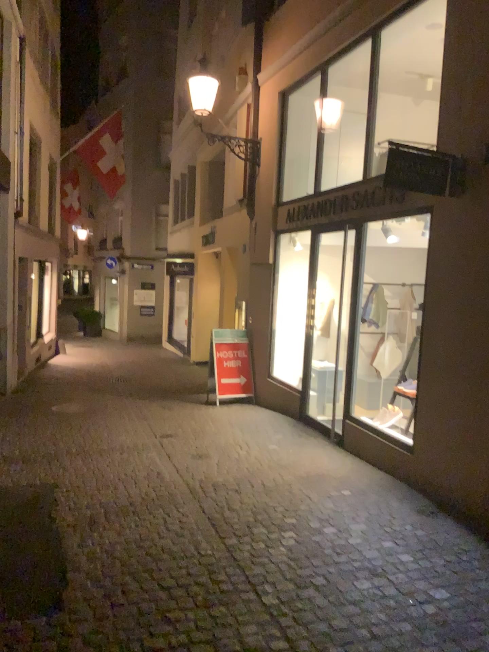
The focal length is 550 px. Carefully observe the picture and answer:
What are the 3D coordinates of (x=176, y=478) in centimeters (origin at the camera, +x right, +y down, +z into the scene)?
(-60, 143, 486)

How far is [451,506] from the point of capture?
427 cm

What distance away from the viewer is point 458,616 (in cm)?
281

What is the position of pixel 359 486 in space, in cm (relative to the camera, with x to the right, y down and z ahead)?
(102, 148, 481)

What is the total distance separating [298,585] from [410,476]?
212 centimetres

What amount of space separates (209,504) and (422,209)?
3.08m

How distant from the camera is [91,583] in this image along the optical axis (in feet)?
9.88

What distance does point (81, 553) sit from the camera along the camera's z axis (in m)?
3.36

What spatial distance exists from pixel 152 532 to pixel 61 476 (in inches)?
54.6

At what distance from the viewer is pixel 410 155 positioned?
14.0 feet

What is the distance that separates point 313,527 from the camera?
12.8ft

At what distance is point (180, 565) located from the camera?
325 cm

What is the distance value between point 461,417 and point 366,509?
3.39 ft

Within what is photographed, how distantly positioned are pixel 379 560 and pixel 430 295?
7.19 feet

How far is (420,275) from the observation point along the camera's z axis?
474cm

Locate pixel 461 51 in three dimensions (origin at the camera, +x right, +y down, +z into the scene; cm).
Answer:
(171, -211, 429)

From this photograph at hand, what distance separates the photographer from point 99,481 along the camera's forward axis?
4664 millimetres
